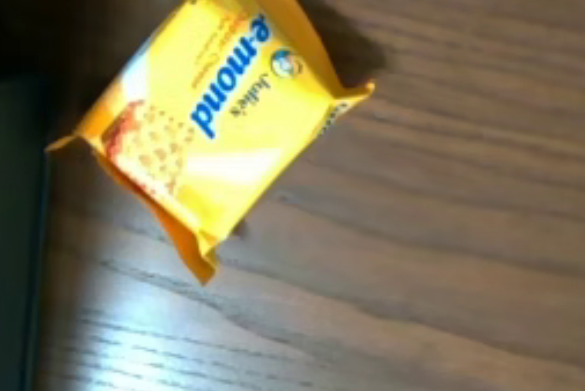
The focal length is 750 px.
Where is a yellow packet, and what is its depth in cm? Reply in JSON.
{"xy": [225, 96], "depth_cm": 20.0}
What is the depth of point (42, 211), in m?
0.23
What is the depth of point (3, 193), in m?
0.20
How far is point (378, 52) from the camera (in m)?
0.22
